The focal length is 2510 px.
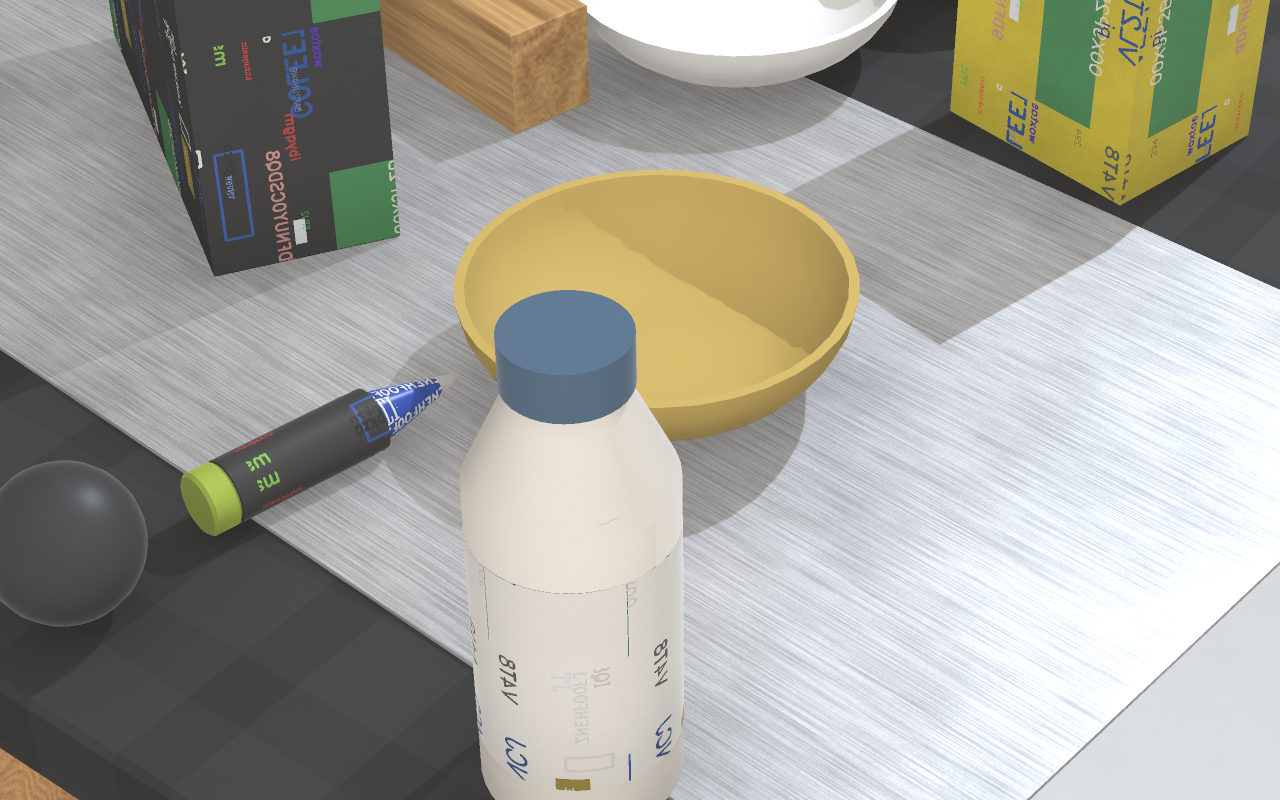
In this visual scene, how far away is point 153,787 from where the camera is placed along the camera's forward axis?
0.609 metres

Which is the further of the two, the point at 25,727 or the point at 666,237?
the point at 666,237

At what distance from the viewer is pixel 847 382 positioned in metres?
0.724

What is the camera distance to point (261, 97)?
0.737 metres

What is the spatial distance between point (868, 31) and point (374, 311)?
0.646ft

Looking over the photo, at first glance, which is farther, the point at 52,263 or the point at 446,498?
the point at 52,263

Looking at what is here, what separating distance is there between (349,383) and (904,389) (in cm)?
16.0

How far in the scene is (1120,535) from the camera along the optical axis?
0.671m

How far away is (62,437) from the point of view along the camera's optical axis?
0.712 metres

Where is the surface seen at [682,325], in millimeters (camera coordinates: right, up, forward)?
(13, 22, 740)

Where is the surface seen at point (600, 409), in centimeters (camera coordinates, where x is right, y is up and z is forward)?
(-0.8, -0.2, 52.6)

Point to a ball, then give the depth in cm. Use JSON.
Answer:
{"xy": [68, 543], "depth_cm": 62.4}

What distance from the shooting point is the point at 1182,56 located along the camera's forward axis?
77.6cm

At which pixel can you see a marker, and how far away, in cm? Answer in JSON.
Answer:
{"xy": [303, 452], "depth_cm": 67.8}

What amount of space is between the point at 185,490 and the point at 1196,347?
294 mm

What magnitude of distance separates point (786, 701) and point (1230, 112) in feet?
0.967

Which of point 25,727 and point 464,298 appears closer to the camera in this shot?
point 25,727

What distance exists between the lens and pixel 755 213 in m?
0.747

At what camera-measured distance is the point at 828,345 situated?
26.94 inches
